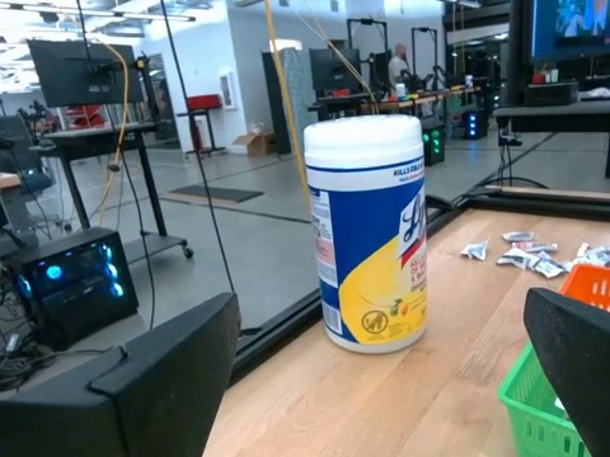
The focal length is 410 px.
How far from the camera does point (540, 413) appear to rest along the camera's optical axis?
215 mm

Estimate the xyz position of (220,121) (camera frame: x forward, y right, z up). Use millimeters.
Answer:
(5702, -1128, 1454)

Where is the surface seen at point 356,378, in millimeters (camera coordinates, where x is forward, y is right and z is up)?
(350, 45, -130)

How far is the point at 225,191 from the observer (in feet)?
14.132

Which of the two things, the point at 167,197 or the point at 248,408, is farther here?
the point at 167,197

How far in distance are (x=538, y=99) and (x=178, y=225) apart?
303.8 centimetres

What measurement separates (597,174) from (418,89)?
205.6cm

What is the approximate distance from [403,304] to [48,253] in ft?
6.643

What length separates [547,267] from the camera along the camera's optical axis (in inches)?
18.84

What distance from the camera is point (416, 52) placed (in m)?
4.740

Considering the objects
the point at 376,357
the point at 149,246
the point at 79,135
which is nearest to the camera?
the point at 376,357

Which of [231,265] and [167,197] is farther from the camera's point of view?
[167,197]

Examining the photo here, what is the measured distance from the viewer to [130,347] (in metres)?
0.077

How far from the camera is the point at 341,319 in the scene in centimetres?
36.9

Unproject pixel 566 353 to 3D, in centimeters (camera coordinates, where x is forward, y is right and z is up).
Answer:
(8.4, 5.7, -2.7)

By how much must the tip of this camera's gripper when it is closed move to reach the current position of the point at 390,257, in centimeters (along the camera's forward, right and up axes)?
(22.9, 5.2, -0.3)

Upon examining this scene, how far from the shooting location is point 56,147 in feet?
7.888

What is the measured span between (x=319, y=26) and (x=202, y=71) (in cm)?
168.1

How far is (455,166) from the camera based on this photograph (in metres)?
3.947

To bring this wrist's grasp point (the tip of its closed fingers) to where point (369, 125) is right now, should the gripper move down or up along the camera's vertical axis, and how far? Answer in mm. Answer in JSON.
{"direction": "up", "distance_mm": 100}

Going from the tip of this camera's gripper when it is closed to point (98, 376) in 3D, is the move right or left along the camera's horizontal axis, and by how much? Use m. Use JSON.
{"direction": "left", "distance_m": 0.052}

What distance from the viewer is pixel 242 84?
17.789 ft

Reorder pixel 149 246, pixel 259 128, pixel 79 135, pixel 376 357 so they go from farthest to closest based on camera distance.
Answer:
pixel 259 128, pixel 149 246, pixel 79 135, pixel 376 357

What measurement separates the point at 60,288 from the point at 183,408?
7.206 feet

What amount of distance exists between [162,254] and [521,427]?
2.934 metres

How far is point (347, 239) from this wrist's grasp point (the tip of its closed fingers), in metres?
0.226

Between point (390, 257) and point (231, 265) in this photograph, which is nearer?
point (390, 257)
